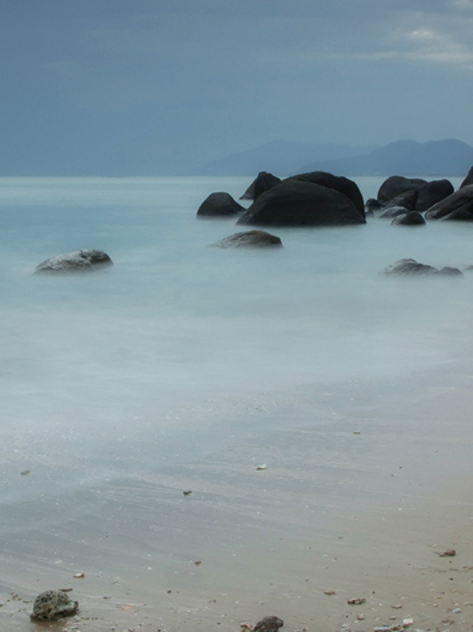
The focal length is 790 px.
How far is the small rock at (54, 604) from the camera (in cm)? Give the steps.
Edges: (32, 606), (78, 605)
True span ≈ 14.1 cm
Span in the image = √((78 - 32)² + (606 - 605)²) = 46 px
Distance from the camera = focal length × true span / span in the image = 790 × 14.1 / 46 = 242.2 cm
